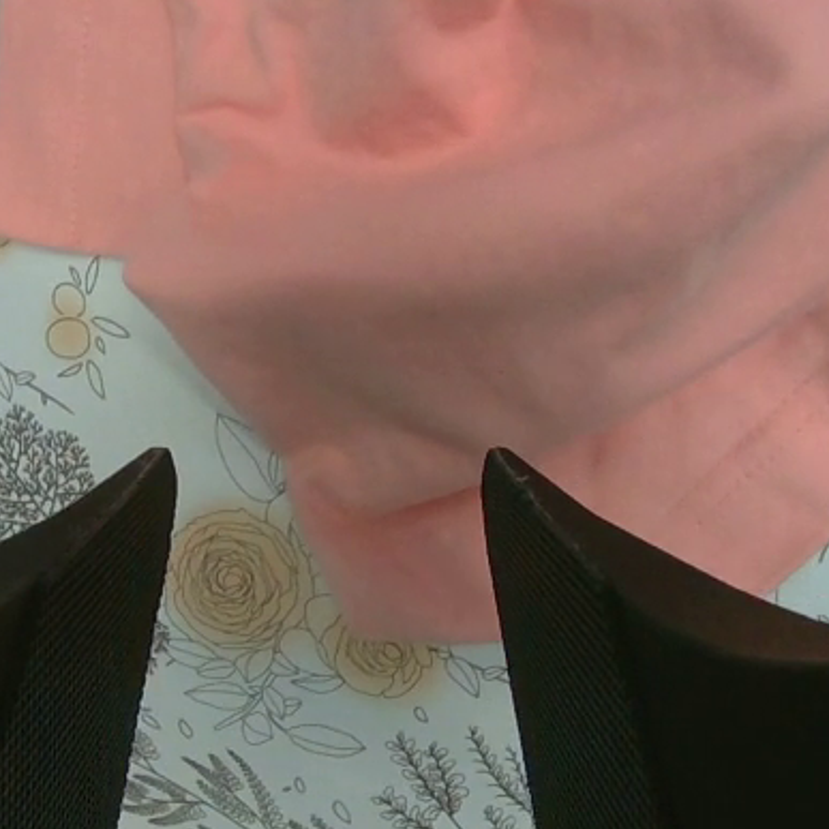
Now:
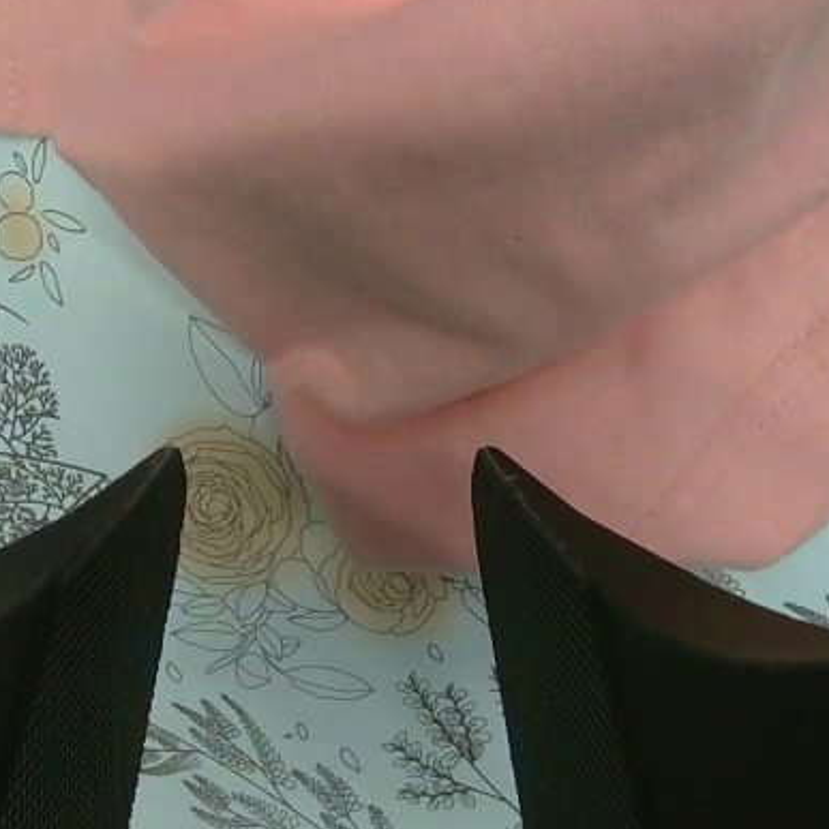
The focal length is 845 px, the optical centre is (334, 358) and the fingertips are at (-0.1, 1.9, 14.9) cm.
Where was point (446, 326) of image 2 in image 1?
[439, 435]
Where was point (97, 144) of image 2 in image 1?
[148, 269]
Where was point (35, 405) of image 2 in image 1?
[74, 485]
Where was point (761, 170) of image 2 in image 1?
[694, 324]
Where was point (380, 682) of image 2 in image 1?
[371, 740]
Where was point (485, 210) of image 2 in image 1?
[474, 348]
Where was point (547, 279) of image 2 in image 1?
[523, 402]
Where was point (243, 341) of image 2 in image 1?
[263, 438]
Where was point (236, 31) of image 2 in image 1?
[271, 181]
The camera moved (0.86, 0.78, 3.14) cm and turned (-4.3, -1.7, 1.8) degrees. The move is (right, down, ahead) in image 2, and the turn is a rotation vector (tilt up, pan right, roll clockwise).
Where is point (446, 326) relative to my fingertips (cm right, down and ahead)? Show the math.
Match in image 1: (439, 435)
Lens distortion: small
Without the rotation = (439, 435) rotated by (4.3, 1.7, -1.8) degrees = (465, 368)
Disparity in y = 368 − 326 = 42 px
Pixels from centre = 368 − 358 = 10 px
Depth = (focal length × move down − pixels from centre × move ahead) ÷ disparity = (845 × 0.78 − 10 × 3.14) ÷ 42 = (659.1 − 31.4) ÷ 42 = 627.7 ÷ 42 = 14.9 cm
Right of the camera = (x − centre x) × depth ÷ focal length = (446 − 334) × 14.9 ÷ 845 = 2.0 cm
Down from the camera = (y − centre y) × depth ÷ focal length = (326 − 358) × 14.9 ÷ 845 = -0.6 cm
Offset = (right, down, depth) − fingertips = (2.0, -0.6, 14.9) − (-0.1, 1.9, 14.9) = (2.1, -2.5, 0.0) cm
Is that point where the fingertips would close? no
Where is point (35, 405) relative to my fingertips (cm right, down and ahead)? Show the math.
Match in image 1: (74, 485)
Lens distortion: small
Without the rotation = (74, 485) rotated by (4.3, 1.7, -1.8) degrees = (106, 428)
Disparity in x = 106 − 35 = 71 px
Pixels from centre = 106 − 334 = -228 px
Depth = (focal length × move right − pixels from centre × move ahead) ÷ disparity = (845 × 0.86 − (-228) × 3.14) ÷ 71 = (726.7 − (-715.92)) ÷ 71 = 1442.62 ÷ 71 = 20.3 cm
Right of the camera = (x − centre x) × depth ÷ focal length = (35 − 334) × 20.3 ÷ 845 = -7.2 cm
Down from the camera = (y − centre y) × depth ÷ focal length = (405 − 358) × 20.3 ÷ 845 = 1.1 cm
Offset = (right, down, depth) − fingertips = (-7.2, 1.1, 20.3) − (-0.1, 1.9, 14.9) = (-7.1, -0.8, 5.4) cm
Is that point where the fingertips would close? no
